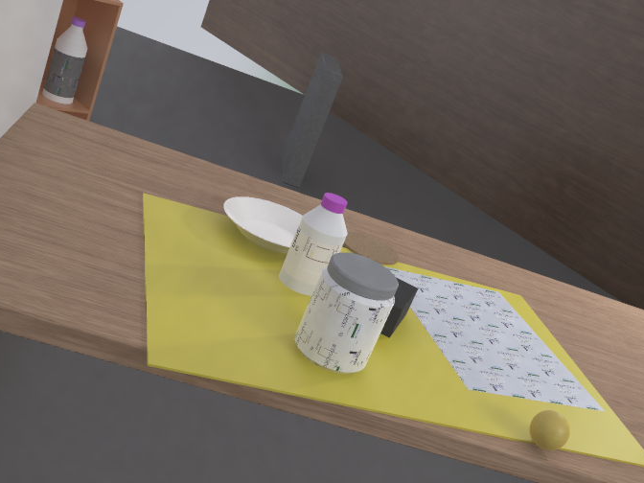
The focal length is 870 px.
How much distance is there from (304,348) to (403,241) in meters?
0.511

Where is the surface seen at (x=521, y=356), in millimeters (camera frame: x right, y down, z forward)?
(264, 152, 1149)

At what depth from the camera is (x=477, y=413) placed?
963 mm

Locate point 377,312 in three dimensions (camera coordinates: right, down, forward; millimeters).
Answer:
(57, 74, 901)

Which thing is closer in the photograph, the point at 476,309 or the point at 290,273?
the point at 290,273

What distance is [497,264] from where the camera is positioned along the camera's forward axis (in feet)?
4.837

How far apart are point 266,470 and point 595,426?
1.065 meters

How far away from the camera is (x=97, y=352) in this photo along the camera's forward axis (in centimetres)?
84.0

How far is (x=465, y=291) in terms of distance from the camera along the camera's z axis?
128.9cm

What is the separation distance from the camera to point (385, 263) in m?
1.265

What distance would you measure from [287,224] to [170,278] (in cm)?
29.4

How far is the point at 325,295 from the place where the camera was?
0.905 meters

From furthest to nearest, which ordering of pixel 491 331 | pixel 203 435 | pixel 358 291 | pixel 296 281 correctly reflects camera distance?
pixel 203 435, pixel 491 331, pixel 296 281, pixel 358 291

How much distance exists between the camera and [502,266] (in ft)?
4.823

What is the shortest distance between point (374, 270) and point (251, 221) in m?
0.329

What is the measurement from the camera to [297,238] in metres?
1.063

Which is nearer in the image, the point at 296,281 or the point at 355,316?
the point at 355,316
